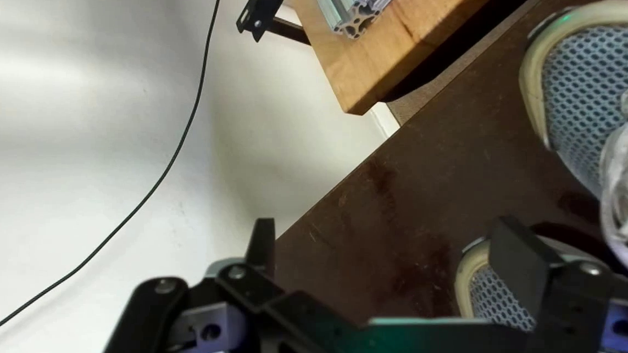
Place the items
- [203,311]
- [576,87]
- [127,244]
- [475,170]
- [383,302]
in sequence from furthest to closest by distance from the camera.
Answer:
[127,244] → [383,302] → [475,170] → [576,87] → [203,311]

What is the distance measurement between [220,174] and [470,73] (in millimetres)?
538

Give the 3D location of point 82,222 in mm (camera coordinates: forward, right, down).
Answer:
(545, -314, 63)

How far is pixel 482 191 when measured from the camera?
30.3 cm

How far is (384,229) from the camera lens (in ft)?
1.211

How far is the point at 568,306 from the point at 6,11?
86.1 cm

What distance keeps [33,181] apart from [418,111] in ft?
1.664

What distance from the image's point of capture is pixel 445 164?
325 millimetres

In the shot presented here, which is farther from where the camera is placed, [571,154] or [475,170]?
[475,170]

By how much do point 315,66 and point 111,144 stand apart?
28.34 inches

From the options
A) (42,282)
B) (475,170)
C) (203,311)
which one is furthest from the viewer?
(42,282)

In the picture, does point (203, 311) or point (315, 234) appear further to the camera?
point (315, 234)

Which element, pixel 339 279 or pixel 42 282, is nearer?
pixel 339 279

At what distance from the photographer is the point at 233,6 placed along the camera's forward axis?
1.128 meters

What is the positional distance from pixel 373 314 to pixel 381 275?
0.130 ft

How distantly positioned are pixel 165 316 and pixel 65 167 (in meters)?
0.579

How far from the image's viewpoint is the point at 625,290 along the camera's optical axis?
0.374ft

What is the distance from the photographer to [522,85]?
23.1cm

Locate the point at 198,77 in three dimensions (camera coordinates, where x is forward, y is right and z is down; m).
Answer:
(0.874, -0.252, -0.215)

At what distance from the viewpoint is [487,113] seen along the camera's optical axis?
0.300 metres

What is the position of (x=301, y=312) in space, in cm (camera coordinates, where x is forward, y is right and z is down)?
(9.0, -0.3, 3.1)

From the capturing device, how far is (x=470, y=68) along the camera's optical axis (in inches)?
12.20

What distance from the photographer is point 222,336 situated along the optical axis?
114mm
